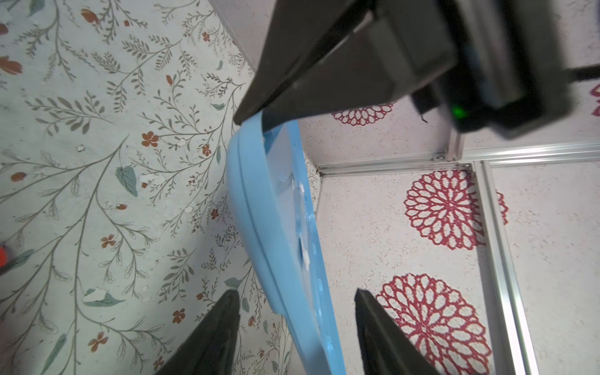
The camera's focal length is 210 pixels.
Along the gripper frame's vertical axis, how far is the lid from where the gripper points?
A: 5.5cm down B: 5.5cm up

B

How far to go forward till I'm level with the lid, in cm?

0.7cm

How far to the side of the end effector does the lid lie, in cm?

1.0cm left

